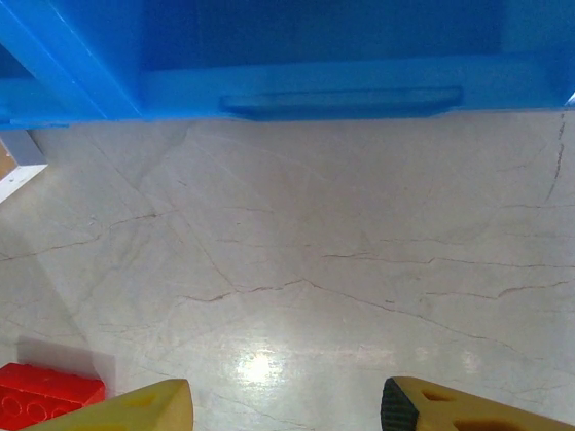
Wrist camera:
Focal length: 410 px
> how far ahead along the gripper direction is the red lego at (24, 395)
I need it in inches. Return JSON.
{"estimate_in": 3.8}
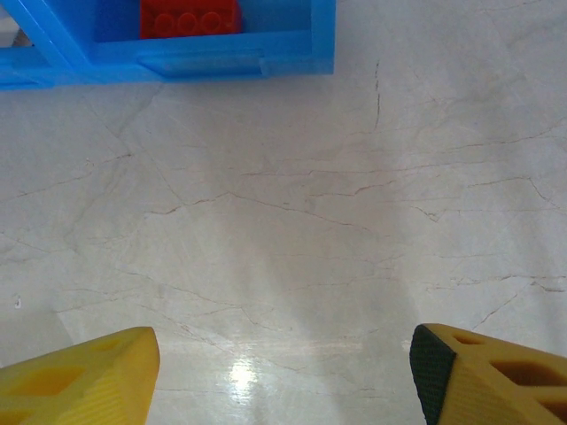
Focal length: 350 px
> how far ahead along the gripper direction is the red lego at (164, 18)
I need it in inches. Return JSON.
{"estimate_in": 7.5}
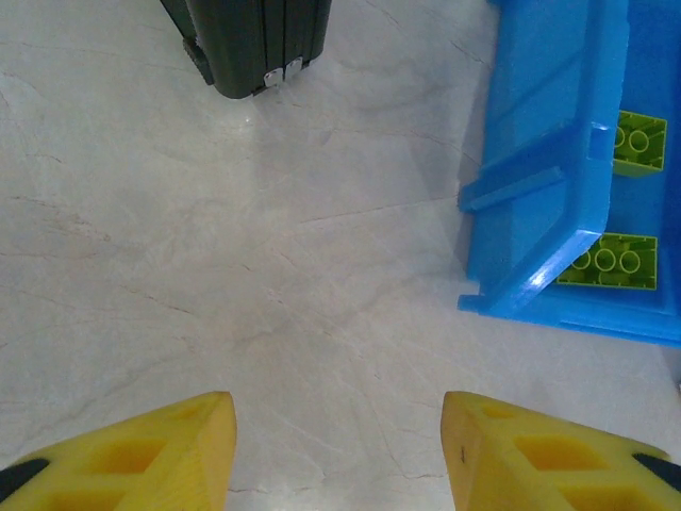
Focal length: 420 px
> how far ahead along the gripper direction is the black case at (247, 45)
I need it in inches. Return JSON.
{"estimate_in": 5.1}
